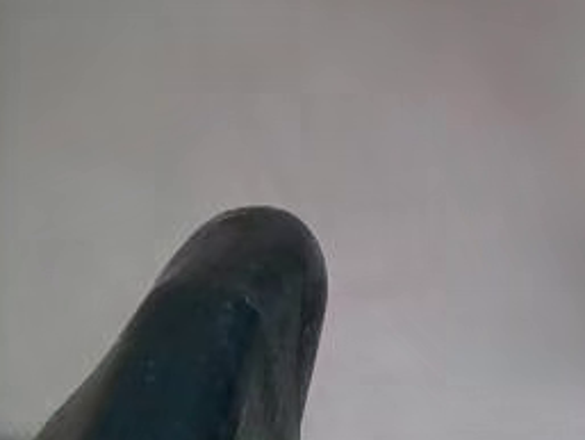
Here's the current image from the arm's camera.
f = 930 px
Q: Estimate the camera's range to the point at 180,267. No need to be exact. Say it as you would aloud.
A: three inches
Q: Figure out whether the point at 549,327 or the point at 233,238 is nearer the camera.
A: the point at 233,238
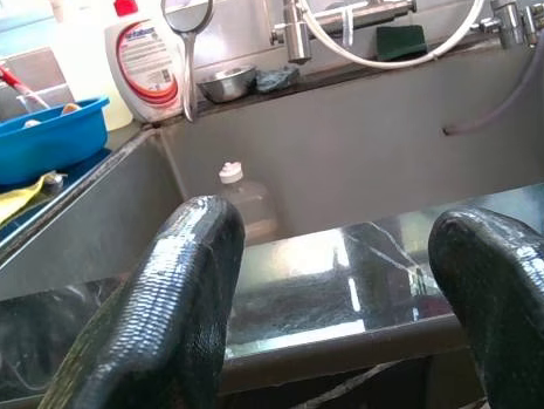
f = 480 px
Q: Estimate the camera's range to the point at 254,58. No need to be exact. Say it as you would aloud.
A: twenty-five inches
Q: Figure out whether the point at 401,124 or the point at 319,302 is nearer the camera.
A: the point at 319,302
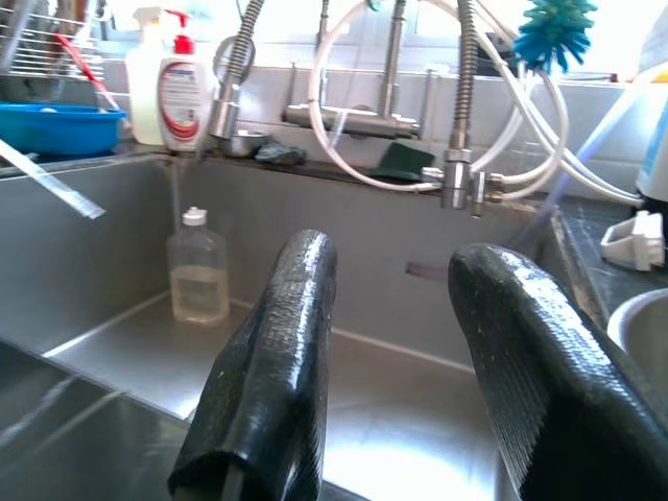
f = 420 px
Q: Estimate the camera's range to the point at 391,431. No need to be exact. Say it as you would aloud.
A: seventeen inches
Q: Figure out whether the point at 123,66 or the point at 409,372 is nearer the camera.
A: the point at 409,372
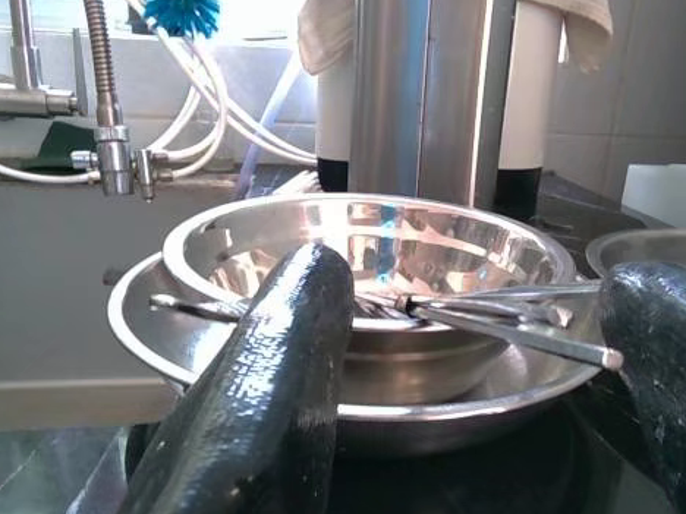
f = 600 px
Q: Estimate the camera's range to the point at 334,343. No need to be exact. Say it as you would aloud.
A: three inches
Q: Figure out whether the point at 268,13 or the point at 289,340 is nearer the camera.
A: the point at 289,340
